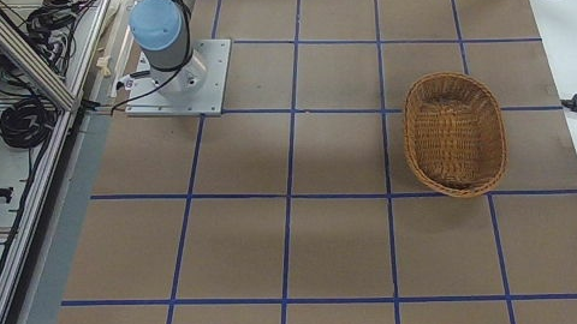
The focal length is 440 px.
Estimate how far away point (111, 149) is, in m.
1.126
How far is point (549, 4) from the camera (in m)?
1.475
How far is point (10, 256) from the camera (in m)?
1.649
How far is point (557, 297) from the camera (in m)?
0.944
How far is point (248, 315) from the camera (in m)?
0.932
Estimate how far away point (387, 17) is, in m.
1.350
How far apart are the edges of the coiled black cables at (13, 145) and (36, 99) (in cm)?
21.4
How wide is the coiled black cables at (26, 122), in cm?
23.7
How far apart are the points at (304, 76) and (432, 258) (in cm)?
59.2
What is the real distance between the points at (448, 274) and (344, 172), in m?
0.336
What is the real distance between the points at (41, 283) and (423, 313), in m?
1.599
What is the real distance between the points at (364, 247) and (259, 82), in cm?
54.2
